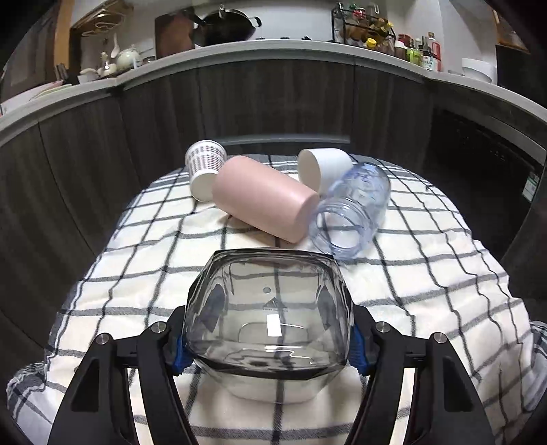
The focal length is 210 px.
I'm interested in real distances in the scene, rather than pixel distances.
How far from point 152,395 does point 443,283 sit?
25.4 centimetres

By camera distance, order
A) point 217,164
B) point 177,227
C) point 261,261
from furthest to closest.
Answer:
1. point 217,164
2. point 177,227
3. point 261,261

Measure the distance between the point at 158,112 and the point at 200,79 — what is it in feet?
0.721

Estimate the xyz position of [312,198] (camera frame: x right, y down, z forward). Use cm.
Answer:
(4.1, -3.3, 19.9)

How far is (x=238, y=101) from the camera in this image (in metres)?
0.681

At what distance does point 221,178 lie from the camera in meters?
0.224

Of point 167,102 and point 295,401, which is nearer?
point 295,401

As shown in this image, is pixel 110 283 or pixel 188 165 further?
pixel 188 165

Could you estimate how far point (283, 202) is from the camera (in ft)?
0.651

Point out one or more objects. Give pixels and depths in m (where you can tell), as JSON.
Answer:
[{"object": "pink cup", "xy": [263, 202], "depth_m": 0.206}, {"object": "clear bluish bottle", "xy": [352, 212]}, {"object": "white cup", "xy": [323, 166], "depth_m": 0.255}, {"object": "checked cloth", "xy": [444, 308], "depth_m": 0.144}, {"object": "clear square glass cup", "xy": [268, 318]}, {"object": "patterned paper cup", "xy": [205, 171], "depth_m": 0.270}]

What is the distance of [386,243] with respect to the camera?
0.222 metres

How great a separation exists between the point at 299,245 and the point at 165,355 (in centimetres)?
17.9

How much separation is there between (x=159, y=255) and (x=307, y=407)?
210 mm

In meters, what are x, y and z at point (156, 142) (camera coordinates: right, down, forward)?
(-0.498, -0.390, 0.757)

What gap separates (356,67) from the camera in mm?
576

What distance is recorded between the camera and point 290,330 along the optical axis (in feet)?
0.232

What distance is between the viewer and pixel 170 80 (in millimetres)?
591

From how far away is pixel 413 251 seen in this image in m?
0.208
